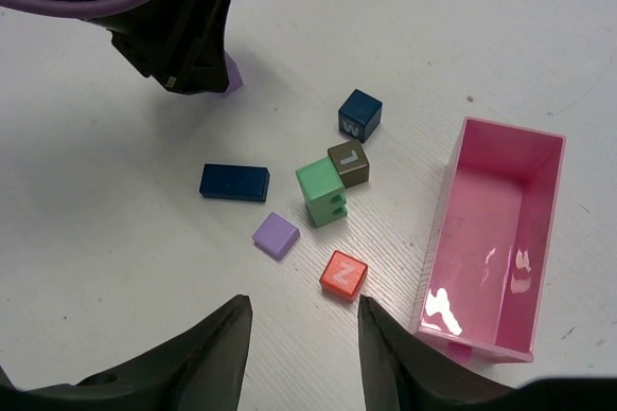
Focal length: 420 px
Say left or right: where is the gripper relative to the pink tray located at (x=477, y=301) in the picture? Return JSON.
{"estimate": "left"}
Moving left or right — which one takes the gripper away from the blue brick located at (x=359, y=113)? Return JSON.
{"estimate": "left"}
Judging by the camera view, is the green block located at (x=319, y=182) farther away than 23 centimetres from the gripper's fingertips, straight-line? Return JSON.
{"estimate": false}
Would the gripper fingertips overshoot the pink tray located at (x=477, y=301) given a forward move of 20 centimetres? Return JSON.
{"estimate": true}
